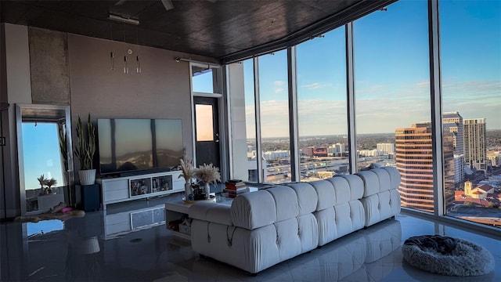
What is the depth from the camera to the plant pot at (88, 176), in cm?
578.9
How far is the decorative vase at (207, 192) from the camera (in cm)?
420.3
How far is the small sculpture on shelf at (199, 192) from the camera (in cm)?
417.6
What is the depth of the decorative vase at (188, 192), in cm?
424.8
